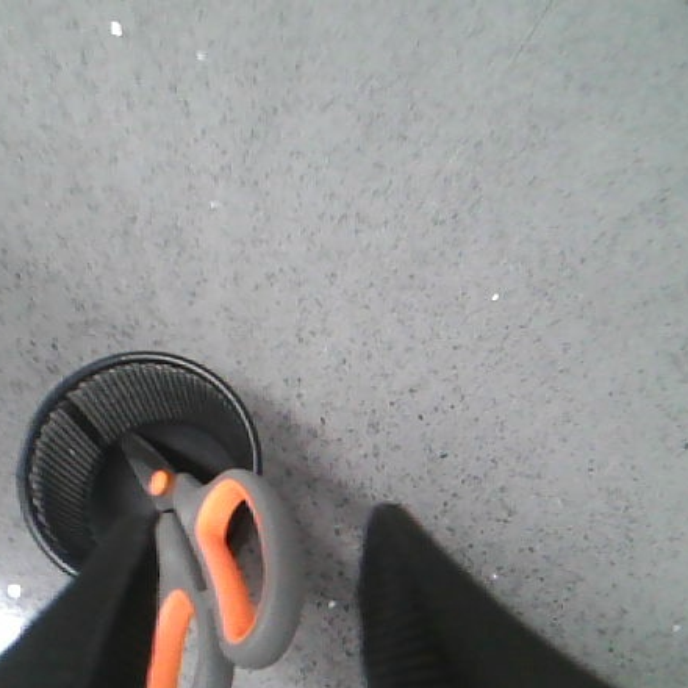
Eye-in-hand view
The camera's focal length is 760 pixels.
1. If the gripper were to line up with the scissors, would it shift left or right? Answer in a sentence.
To line up with the scissors, the gripper must shift left.
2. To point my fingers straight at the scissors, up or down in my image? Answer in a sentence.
From the wrist cam's viewpoint, getting the tool on the scissors means going down.
